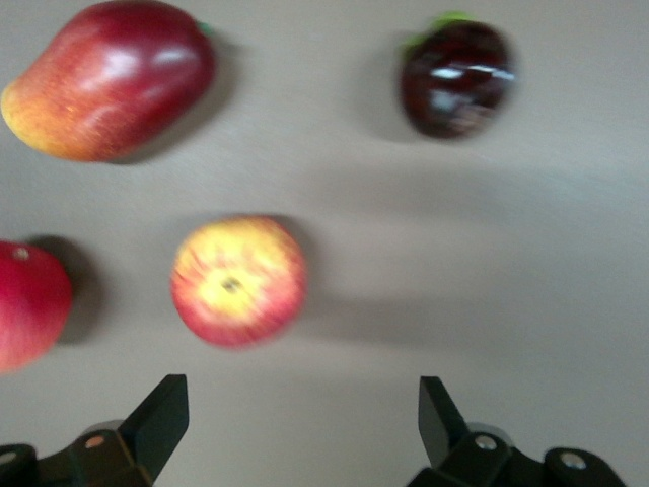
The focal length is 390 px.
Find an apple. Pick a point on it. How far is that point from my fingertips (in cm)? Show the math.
Where the fingertips would meet: at (303, 396), depth ≈ 16.4 cm
Apple: at (240, 281), depth ≈ 20.1 cm
Ahead = object depth - fingertip depth = 20.1 - 16.4 = 3.7 cm
Right of the fingertips ≈ -3.4 cm
Down from the fingertips ≈ -4.5 cm
Total distance = sqrt(ahead^2 + right^2 + down^2) = sqrt(3.7^2 + (-3.4)^2 + (-4.5)^2) = 6.7 cm
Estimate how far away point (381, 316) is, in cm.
26.8
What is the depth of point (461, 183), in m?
0.25
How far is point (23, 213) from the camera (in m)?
0.26
